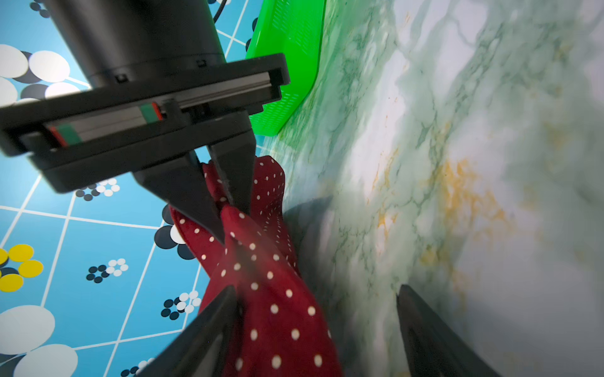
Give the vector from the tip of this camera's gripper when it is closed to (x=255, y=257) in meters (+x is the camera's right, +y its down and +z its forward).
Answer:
(-0.026, -0.016, 0.003)

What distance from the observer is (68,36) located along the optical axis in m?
0.073

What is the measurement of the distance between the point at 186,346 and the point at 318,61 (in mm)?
348

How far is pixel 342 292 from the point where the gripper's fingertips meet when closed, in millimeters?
69

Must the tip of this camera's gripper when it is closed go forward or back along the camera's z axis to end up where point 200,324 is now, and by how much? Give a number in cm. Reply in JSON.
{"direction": "back", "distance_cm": 2.5}

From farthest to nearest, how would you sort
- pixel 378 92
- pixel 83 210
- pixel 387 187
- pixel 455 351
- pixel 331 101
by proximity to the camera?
1. pixel 83 210
2. pixel 331 101
3. pixel 378 92
4. pixel 387 187
5. pixel 455 351

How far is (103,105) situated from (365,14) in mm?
258

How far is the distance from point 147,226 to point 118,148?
56.4 centimetres

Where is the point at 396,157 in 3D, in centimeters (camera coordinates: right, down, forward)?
(5.8, -1.3, 14.2)

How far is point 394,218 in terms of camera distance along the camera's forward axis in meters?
0.132

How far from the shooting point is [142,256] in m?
0.514

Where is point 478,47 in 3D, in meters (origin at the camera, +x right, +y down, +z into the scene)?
(0.088, -0.064, 0.111)

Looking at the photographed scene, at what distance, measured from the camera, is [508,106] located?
9.2 cm

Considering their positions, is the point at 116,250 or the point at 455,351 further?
the point at 116,250

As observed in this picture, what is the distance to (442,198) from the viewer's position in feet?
0.356

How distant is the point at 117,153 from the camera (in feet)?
0.245

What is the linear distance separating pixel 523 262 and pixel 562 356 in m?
0.025

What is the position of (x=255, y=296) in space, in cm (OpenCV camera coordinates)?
(-2.3, 4.7, 8.9)

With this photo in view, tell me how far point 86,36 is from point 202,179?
58 mm

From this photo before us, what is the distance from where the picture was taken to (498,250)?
8.4cm

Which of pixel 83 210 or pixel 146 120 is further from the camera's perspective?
pixel 83 210

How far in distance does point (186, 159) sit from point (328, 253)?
132mm

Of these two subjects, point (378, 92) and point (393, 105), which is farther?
point (378, 92)

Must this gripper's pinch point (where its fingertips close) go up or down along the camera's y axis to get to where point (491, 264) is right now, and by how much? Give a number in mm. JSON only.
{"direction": "up", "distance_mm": 18}

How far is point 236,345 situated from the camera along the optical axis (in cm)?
8.2

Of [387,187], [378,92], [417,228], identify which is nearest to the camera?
[417,228]

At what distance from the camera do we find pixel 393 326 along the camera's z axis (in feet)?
0.374
